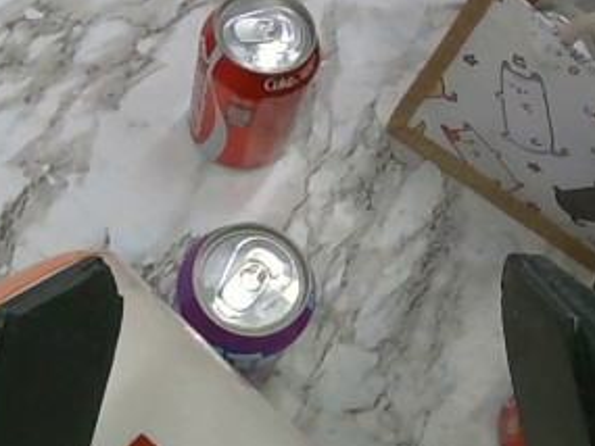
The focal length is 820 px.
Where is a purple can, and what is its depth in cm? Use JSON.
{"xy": [245, 276], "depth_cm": 37.1}
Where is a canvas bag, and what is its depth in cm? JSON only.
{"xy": [583, 88], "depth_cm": 43.1}
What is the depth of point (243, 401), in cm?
25.9
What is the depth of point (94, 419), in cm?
13.5
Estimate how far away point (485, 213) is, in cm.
54.7
